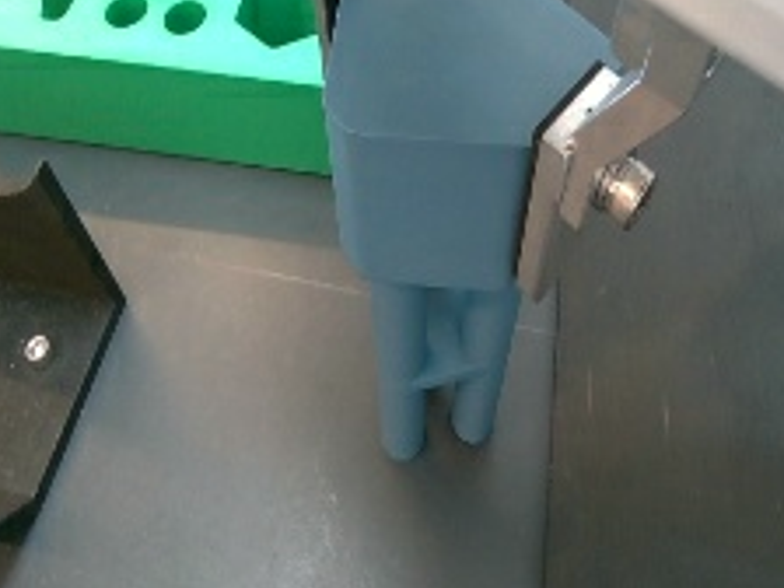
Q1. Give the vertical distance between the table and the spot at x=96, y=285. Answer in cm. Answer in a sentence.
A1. Its height is 1.7 centimetres.

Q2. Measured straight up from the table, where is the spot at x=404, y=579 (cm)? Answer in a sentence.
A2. Its height is 0.0 centimetres.

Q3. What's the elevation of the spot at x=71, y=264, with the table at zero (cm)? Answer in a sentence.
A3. Its height is 2.8 centimetres.

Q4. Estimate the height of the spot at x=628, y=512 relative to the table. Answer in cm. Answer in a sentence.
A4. It's 3.5 centimetres up.

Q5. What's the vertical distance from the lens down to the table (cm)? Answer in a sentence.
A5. The camera is at 22.9 centimetres.

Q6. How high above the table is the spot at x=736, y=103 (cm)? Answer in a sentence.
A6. Its height is 7.4 centimetres.

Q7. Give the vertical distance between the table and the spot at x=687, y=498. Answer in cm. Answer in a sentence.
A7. It's 5.1 centimetres up.

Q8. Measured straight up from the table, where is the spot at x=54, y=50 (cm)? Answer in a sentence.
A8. Its height is 4.9 centimetres.

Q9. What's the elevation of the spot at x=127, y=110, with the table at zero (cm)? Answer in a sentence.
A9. It's 2.4 centimetres up.

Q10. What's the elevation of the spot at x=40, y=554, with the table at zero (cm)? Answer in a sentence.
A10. Its height is 0.0 centimetres.

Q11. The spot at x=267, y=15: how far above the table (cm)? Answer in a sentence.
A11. Its height is 3.0 centimetres.

